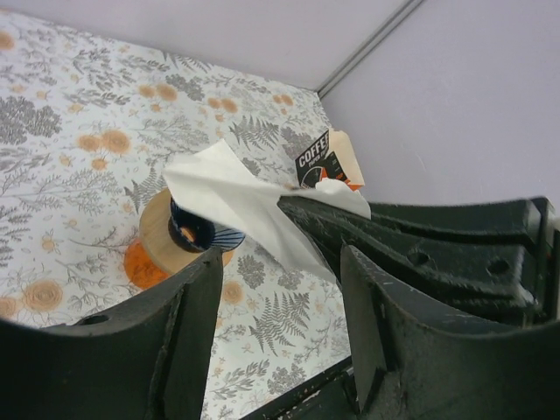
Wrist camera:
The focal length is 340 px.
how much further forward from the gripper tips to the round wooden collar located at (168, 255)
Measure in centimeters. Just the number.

12.8

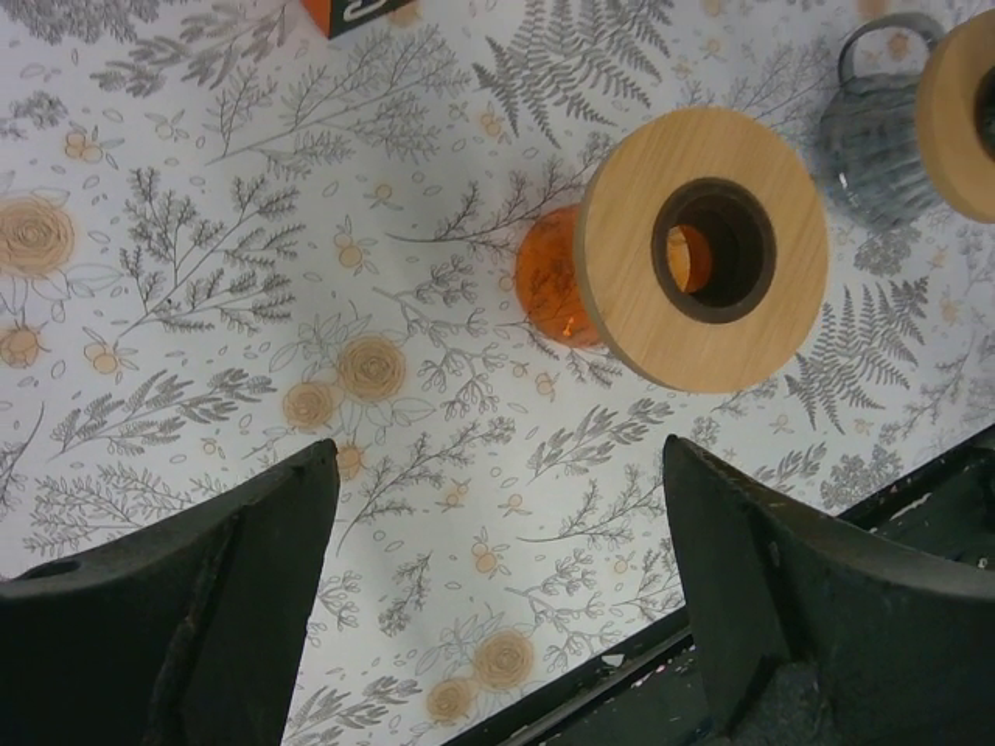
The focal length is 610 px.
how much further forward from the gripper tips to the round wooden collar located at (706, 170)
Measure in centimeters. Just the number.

14.6

